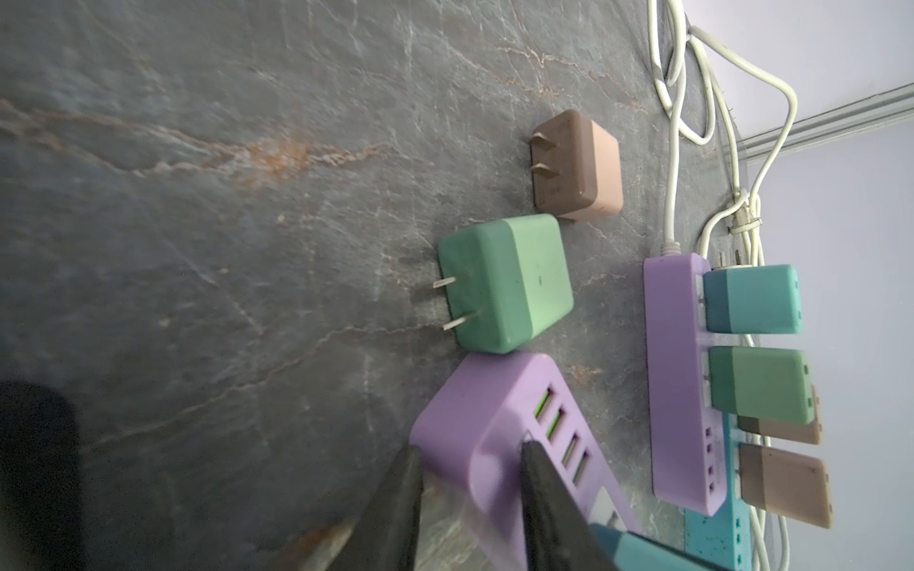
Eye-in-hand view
On a centred gripper, which side is a bumper pad against the teal strip located at (x=707, y=539) least needed, left or right? Format: JSON
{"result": "left"}
Assuming the teal strip located at (x=707, y=539) and the teal plug located at (x=643, y=548) were identical in real size, which would cover fewer pixels, the teal strip located at (x=707, y=539) or the teal plug located at (x=643, y=548)? Format: JSON
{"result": "the teal strip"}
